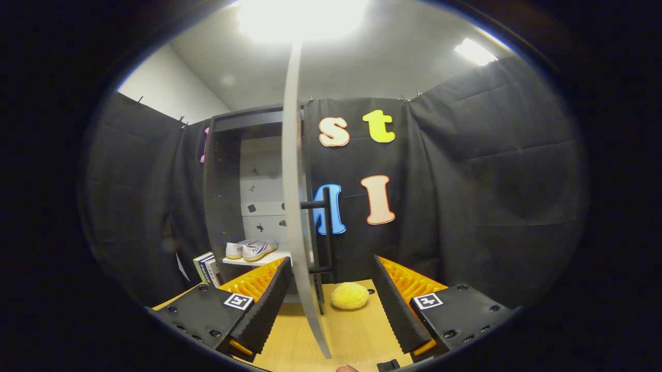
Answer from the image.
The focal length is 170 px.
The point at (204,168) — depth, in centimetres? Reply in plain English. The point at (204,168) lies at roughly 45.4 cm from the camera.
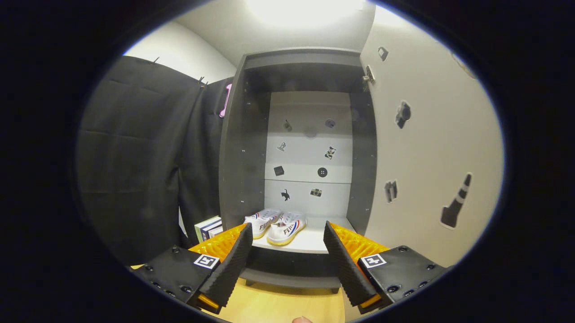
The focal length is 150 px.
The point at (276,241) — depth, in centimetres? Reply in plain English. The point at (276,241) lies at roughly 31.7 cm from the camera.
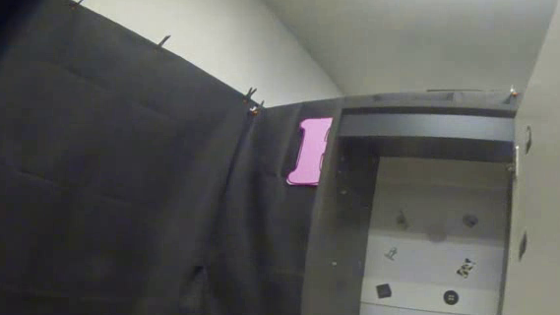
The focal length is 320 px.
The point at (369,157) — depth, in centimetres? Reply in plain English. The point at (369,157) lies at roughly 79.8 cm from the camera.
